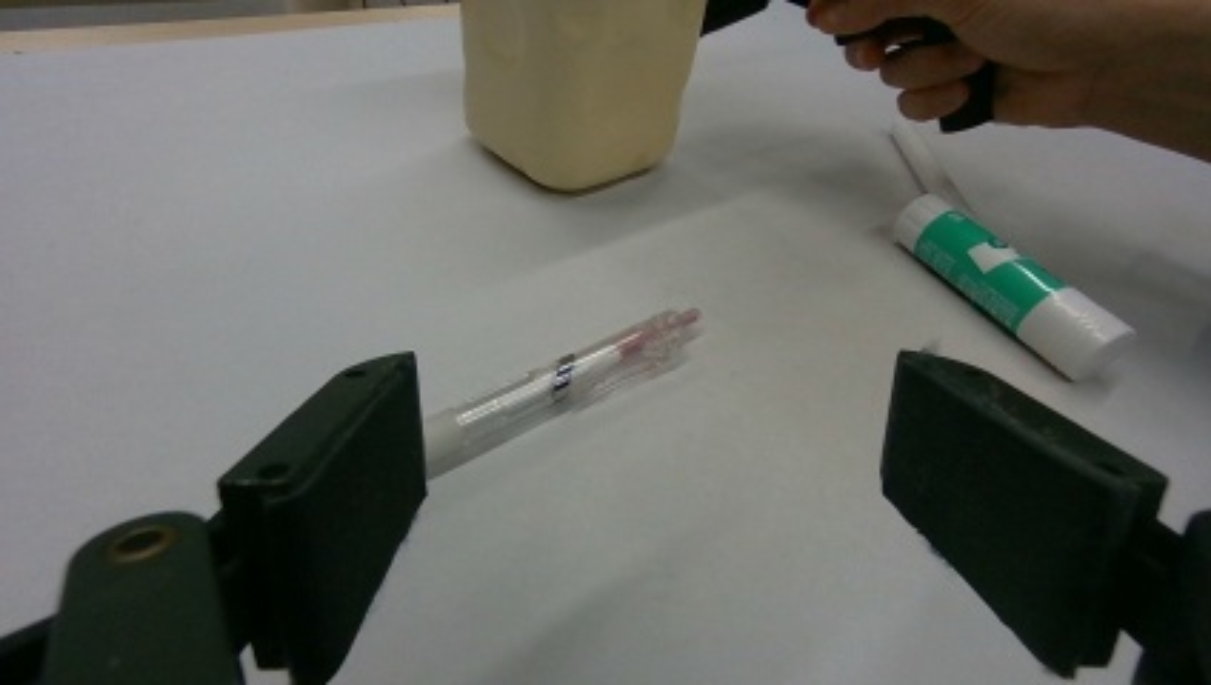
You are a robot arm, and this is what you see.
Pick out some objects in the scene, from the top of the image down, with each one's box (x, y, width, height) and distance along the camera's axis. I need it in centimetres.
cream plastic container: [460, 0, 245, 191], 24.5 cm
green white glue stick: [894, 194, 240, 186], 22.8 cm
clear plastic pen: [426, 308, 274, 172], 17.4 cm

